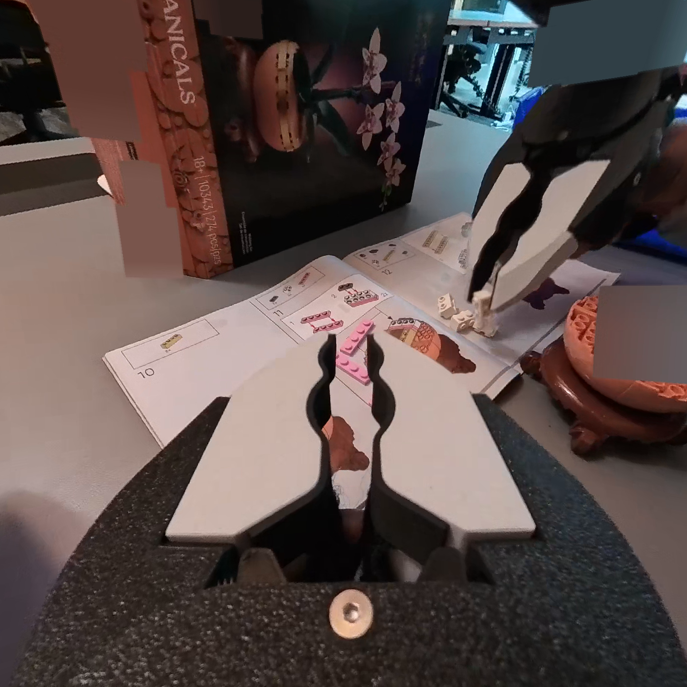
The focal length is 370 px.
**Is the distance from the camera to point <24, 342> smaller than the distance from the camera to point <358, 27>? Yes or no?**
Yes

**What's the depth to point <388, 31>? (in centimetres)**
28.9 cm

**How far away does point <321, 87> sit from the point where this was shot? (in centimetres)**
27.5 cm

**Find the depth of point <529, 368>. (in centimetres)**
23.3 cm

